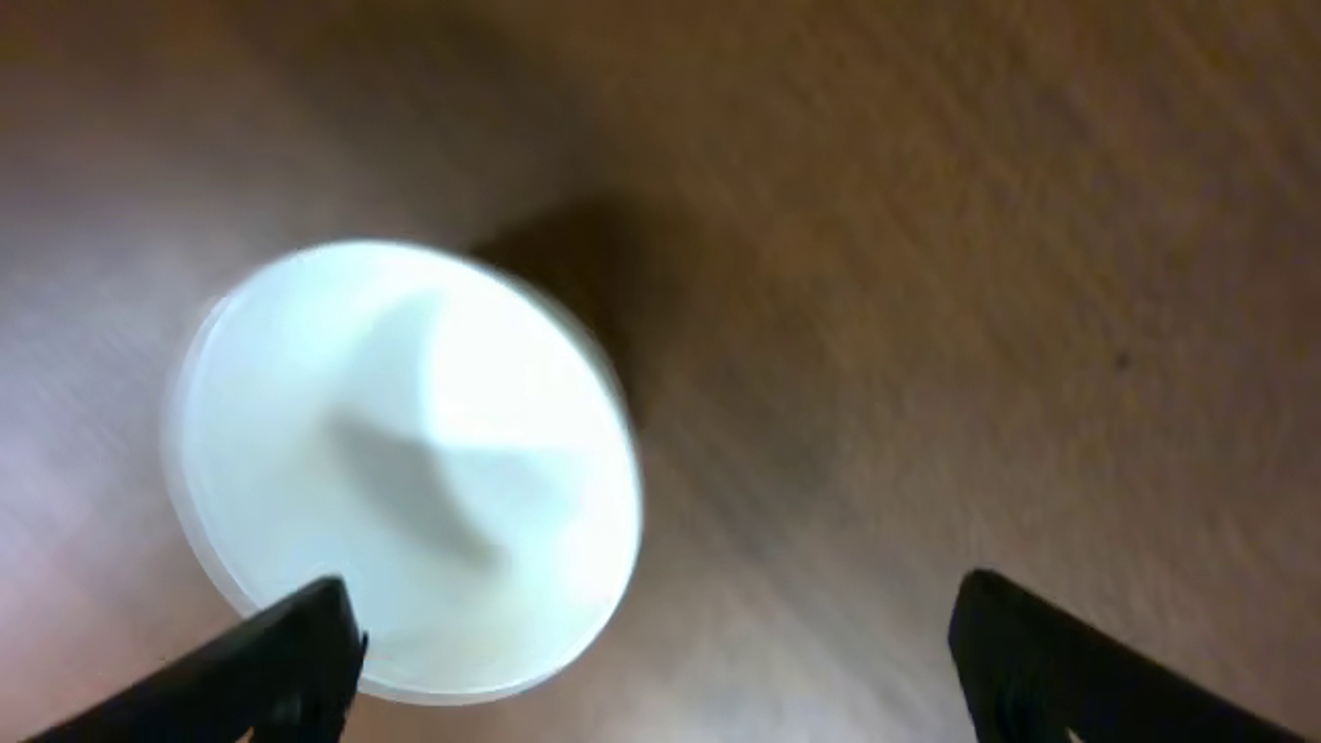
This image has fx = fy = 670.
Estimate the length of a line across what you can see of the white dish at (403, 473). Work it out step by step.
Real span ≈ 11.9 cm
Edges: (199, 330), (620, 602)
Apparent span = √((620 - 199)² + (602 - 330)²) = 501 px
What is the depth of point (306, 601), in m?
0.083
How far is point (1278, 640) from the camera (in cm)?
18.6
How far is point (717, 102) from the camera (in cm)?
17.1
